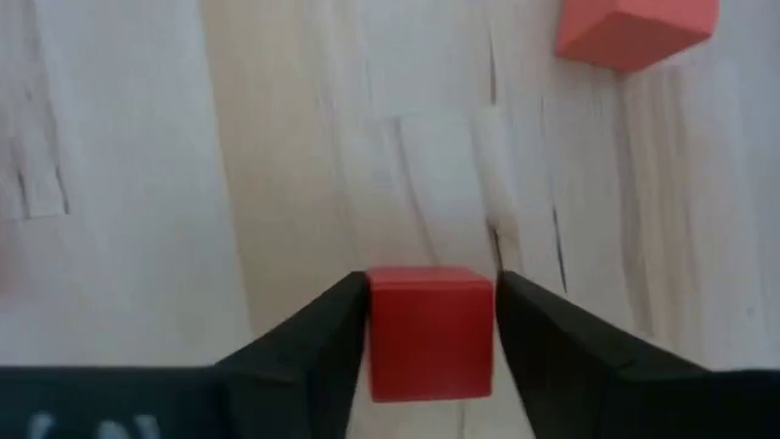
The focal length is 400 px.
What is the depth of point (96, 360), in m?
0.112
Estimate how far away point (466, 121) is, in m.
0.126
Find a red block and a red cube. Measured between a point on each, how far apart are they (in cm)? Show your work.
Red block: pixel (618, 34), depth ≈ 11.1 cm
Red cube: pixel (432, 303), depth ≈ 9.6 cm
Difference in the image plane ≈ 9.0 cm
Depth difference = 11.1 - 9.6 = 1.5 cm
Straight-line distance = √(difference in the image plane² + depth difference²) = √(9.0² + 1.5²) = 9.1 cm
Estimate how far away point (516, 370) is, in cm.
9.2
